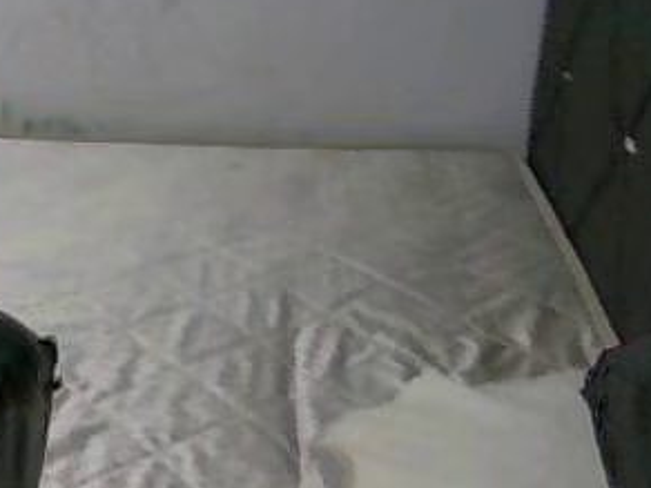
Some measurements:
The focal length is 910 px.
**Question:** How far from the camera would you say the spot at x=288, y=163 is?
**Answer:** 129.8 cm.

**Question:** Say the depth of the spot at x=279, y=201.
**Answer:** 118.8 cm.

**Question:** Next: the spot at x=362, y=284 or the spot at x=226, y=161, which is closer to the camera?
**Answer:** The spot at x=362, y=284.

